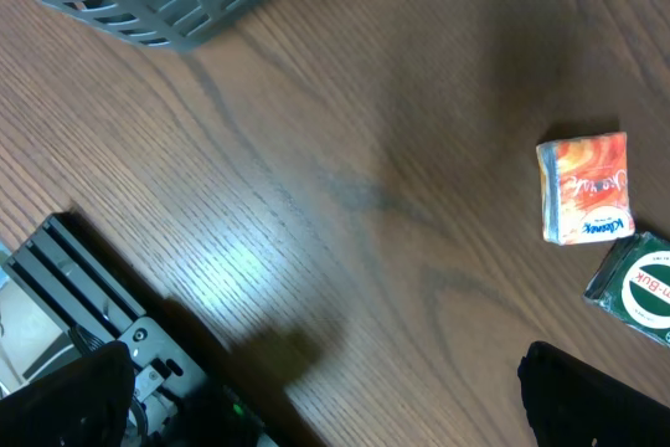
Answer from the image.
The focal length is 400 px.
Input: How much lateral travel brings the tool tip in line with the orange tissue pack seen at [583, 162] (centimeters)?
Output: My estimate is 17.7 centimeters to the right.
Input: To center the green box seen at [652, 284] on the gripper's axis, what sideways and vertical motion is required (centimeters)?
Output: It's 23.3 centimeters to the right and 9.0 centimeters down in the gripper's frame.
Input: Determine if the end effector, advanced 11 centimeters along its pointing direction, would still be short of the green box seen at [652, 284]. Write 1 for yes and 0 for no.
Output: 1
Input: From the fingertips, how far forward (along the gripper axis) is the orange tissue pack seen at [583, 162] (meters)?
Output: The orange tissue pack seen at [583, 162]: 0.192 meters.
